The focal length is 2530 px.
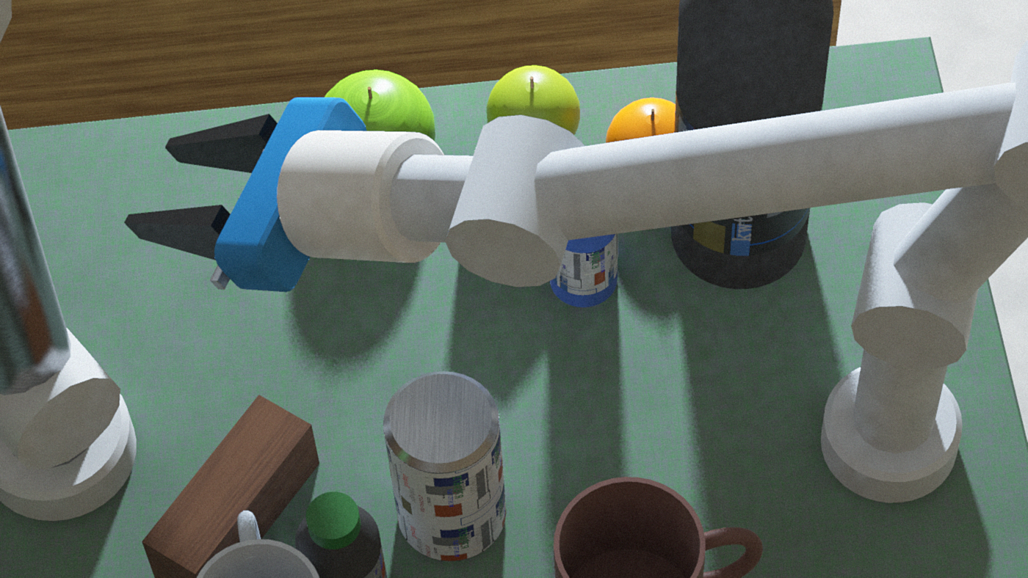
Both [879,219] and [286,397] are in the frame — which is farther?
[286,397]

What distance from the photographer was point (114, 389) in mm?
1479

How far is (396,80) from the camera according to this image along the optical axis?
1.630 meters

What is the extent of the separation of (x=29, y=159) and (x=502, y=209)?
488 mm

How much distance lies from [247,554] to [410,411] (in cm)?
12.2

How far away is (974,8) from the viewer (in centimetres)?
273.1

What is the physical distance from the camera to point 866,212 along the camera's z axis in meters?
1.643

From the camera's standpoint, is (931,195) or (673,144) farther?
(931,195)

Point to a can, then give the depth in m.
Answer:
[446, 465], 1.418 m

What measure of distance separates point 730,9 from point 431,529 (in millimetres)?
350

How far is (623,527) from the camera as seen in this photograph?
4.891 feet

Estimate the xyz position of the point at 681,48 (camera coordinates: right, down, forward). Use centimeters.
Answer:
(9.6, -13.9, 145.5)

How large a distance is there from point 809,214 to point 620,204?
1.177 feet

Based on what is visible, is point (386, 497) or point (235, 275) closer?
point (235, 275)

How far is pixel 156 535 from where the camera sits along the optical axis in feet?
4.855

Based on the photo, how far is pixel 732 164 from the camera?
1.285 m

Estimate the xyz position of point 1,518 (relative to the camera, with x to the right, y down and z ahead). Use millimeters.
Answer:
(-313, 141, 1545)

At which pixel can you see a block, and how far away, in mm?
[233, 487], 1495 mm

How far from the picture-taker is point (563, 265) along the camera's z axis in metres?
1.577
